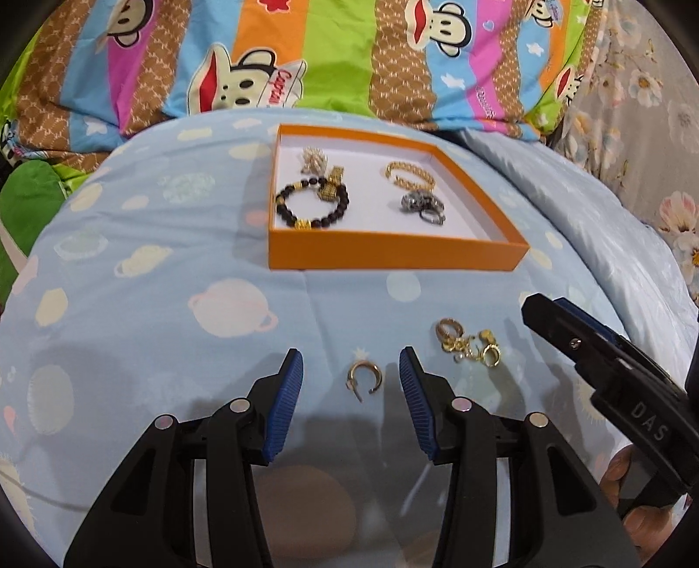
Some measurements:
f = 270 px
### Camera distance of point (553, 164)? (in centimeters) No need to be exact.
Along the camera's viewing axis, point (553, 164) is 55 centimeters out.

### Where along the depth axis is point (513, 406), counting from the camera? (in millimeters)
Point (513, 406) lies at roughly 129 millimeters from the camera.

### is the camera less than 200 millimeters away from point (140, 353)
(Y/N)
Y

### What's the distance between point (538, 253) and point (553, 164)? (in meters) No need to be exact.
The 3D distance between point (538, 253) and point (553, 164) comes to 0.56 meters.

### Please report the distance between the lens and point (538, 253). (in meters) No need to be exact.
The distance between the lens and point (538, 253) is 0.25 meters.

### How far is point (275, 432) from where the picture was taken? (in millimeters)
The z-distance from the camera to point (275, 432) is 71 millimeters.

